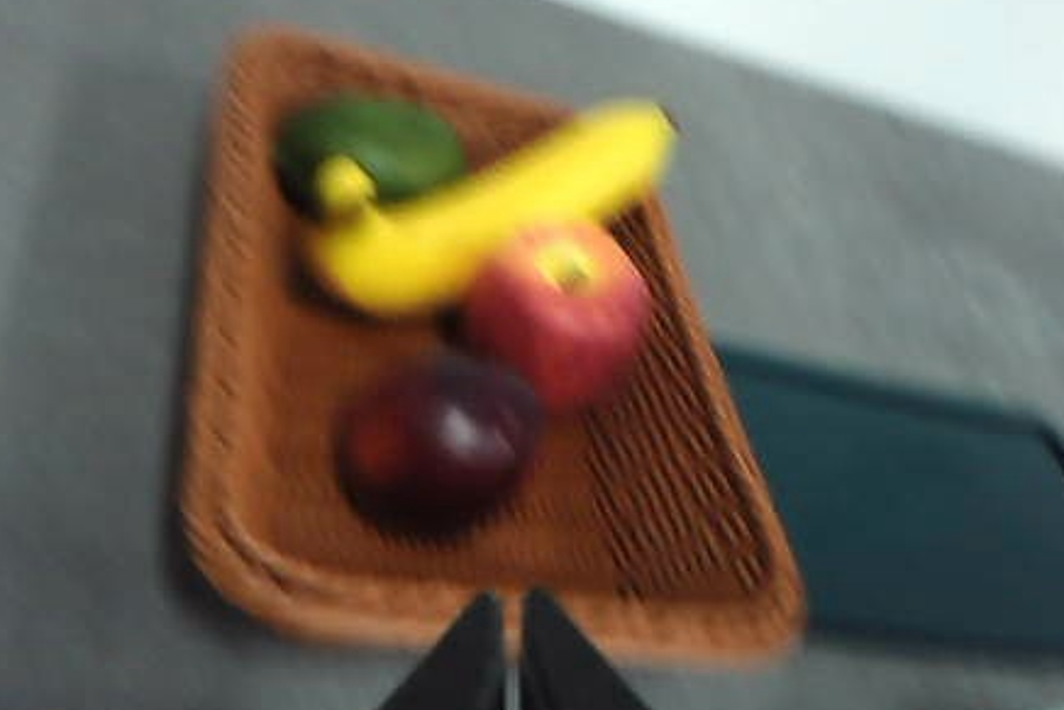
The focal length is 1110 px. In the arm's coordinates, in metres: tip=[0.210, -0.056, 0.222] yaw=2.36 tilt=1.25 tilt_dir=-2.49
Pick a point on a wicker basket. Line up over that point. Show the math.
Wicker basket: pixel (240, 384)
Going straight down, the gripper lands: below the image
Gap right in the image ≈ -0.034 m
Gap up in the image ≈ 0.166 m
Image right, in the arm's axes = (cos(yaw), sin(yaw)) = (cos(2.36), sin(2.36)) = (-0.710, 0.704)
Image up, in the arm's axes = (-sin(yaw), cos(yaw)) = (-0.704, -0.710)
Move = gap right × image right + gap up × image up = -0.034 × (-0.710, 0.704) + 0.166 × (-0.704, -0.710) = (-0.093, -0.142) m
New position = tip + move = (0.210, -0.056) + (-0.093, -0.142) = (0.117, -0.198) m
Length of the move = √((-0.093)² + (-0.142)²) = 0.170 m
Lined up already (within 0.02 m)? 0.170 ≥ 0.02, so no
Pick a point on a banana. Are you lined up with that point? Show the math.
Banana: pixel (484, 211)
Going straight down, the gripper lands: below the image
Gap right in the image ≈ 0.039 m
Gap up in the image ≈ 0.300 m
Image right, in the arm's axes = (cos(yaw), sin(yaw)) = (cos(2.36), sin(2.36)) = (-0.710, 0.704)
Image up, in the arm's axes = (-sin(yaw), cos(yaw)) = (-0.704, -0.710)
Move = gap right × image right + gap up × image up = 0.039 × (-0.710, 0.704) + 0.300 × (-0.704, -0.710) = (-0.239, -0.186) m
New position = tip + move = (0.210, -0.056) + (-0.239, -0.186) = (-0.029, -0.242) m
Length of the move = √((-0.239)² + (-0.186)²) = 0.303 m
Lined up (within 0.02 m)? 0.303 ≥ 0.02, so no
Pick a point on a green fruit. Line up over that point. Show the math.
Green fruit: pixel (369, 147)
Going straight down, the gripper lands: below the image
Gap right in the image ≈ -0.009 m
Gap up in the image ≈ 0.319 m
Image right, in the arm's axes = (cos(yaw), sin(yaw)) = (cos(2.36), sin(2.36)) = (-0.710, 0.704)
Image up, in the arm's axes = (-sin(yaw), cos(yaw)) = (-0.704, -0.710)
Move = gap right × image right + gap up × image up = -0.009 × (-0.710, 0.704) + 0.319 × (-0.704, -0.710) = (-0.218, -0.233) m
New position = tip + move = (0.210, -0.056) + (-0.218, -0.233) = (-0.008, -0.289) m
Length of the move = √((-0.218)² + (-0.233)²) = 0.319 m
Lined up already (within 0.02 m)? 0.319 ≥ 0.02, so no
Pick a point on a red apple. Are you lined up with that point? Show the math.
Red apple: pixel (557, 311)
Going straight down, the gripper lands: below the image
Gap right in the image ≈ 0.065 m
Gap up in the image ≈ 0.237 m
Image right, in the arm's axes = (cos(yaw), sin(yaw)) = (cos(2.36), sin(2.36)) = (-0.710, 0.704)
Image up, in the arm's axes = (-sin(yaw), cos(yaw)) = (-0.704, -0.710)
Move = gap right × image right + gap up × image up = 0.065 × (-0.710, 0.704) + 0.237 × (-0.704, -0.710) = (-0.213, -0.123) m
New position = tip + move = (0.210, -0.056) + (-0.213, -0.123) = (-0.003, -0.179) m
Length of the move = √((-0.213)² + (-0.123)²) = 0.246 m
Lined up (within 0.02 m)? 0.246 ≥ 0.02, so no
